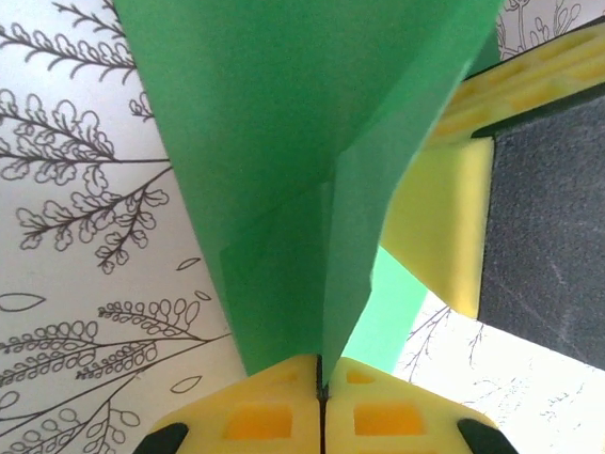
<question>Going by depth from the camera, is the point at (93, 108) the nearer one relative to the point at (460, 63)?
A. No
B. Yes</question>
<answer>B. Yes</answer>
